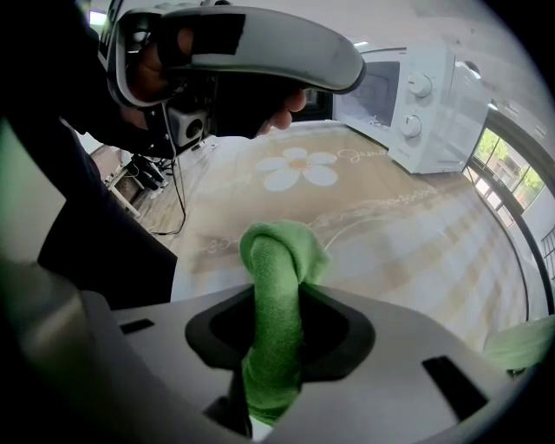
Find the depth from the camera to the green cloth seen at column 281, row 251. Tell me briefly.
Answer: Estimated at 77 mm.
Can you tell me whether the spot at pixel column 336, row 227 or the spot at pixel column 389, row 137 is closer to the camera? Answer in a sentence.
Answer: The spot at pixel column 336, row 227 is closer.
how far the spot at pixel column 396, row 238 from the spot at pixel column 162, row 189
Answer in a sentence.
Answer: It comes to 3239 mm.
